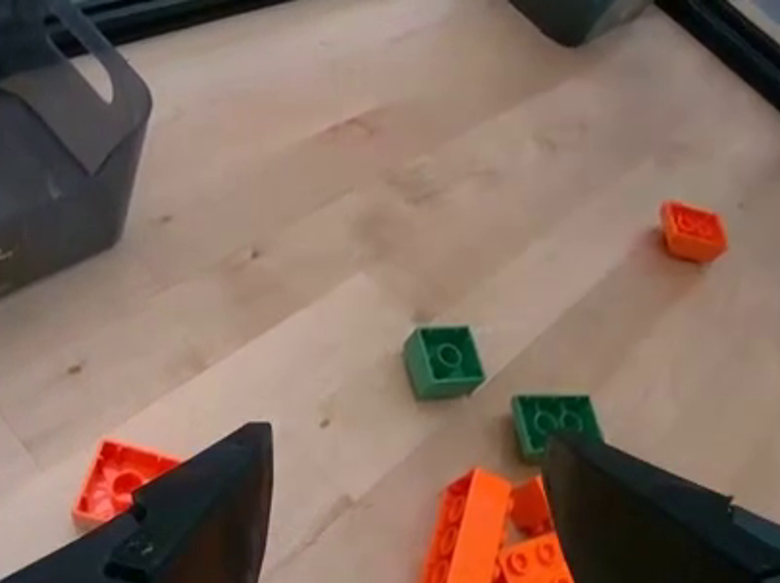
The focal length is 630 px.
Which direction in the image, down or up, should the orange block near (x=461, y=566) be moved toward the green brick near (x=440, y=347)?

Up.

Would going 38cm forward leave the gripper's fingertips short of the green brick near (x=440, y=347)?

Nope.

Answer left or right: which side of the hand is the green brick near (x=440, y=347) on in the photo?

Right.

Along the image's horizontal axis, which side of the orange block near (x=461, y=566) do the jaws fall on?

Left.

